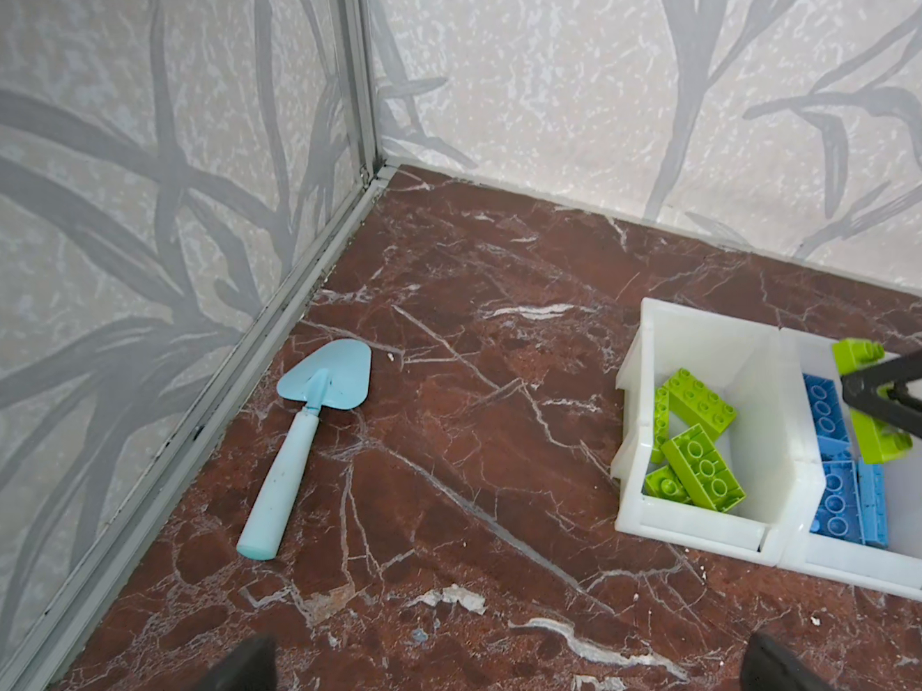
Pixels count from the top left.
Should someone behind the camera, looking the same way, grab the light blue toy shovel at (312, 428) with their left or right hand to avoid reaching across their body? Left
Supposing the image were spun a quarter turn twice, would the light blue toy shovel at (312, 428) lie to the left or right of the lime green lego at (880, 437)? Right
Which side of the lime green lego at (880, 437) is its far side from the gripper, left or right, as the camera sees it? Right
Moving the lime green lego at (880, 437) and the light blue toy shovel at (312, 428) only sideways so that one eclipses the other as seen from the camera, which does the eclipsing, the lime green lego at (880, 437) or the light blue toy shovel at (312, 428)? The lime green lego
